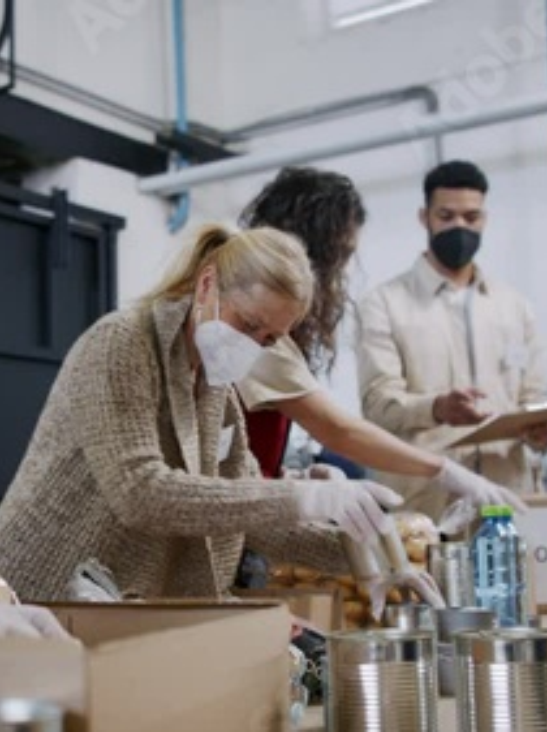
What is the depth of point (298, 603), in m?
1.54
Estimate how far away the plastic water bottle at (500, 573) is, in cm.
163.4
